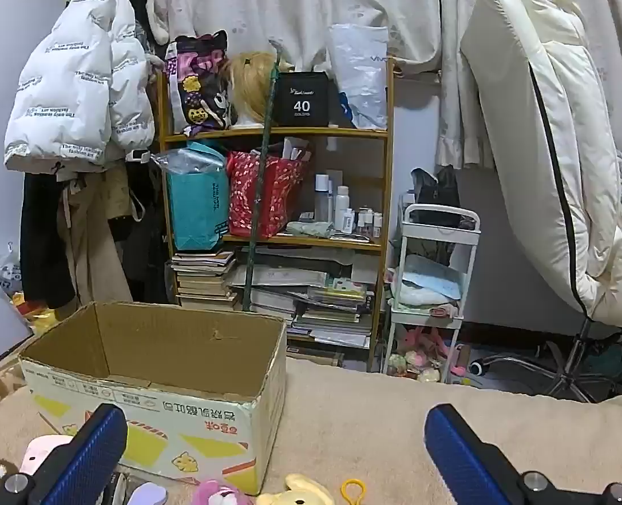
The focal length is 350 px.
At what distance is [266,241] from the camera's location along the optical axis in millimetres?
1037

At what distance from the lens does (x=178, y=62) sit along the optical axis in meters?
0.871

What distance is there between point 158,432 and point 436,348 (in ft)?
3.516

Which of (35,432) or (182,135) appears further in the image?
(182,135)

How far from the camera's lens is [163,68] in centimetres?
92.8

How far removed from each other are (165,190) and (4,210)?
2.107 ft

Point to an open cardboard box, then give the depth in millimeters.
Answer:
(158, 412), 229 millimeters

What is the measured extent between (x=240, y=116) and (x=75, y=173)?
534 mm

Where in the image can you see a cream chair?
(593, 166)

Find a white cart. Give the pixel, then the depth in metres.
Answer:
(433, 291), 0.876 metres

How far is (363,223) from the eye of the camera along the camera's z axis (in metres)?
1.077

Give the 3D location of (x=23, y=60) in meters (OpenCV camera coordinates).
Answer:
(-1.053, -0.812, 0.872)

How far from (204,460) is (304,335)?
87.4 cm

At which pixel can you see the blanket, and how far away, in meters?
(393, 452), 0.314 meters

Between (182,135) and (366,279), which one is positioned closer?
(182,135)

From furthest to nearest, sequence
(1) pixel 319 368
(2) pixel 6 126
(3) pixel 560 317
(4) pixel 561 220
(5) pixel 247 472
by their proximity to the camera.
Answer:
(3) pixel 560 317, (2) pixel 6 126, (4) pixel 561 220, (1) pixel 319 368, (5) pixel 247 472

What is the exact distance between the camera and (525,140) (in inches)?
25.59

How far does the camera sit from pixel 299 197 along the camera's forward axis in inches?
44.50

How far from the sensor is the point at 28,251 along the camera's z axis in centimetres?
85.2

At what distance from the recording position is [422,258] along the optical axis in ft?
3.369

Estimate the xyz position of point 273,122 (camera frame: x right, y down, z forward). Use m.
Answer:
(-0.098, -0.372, 0.957)
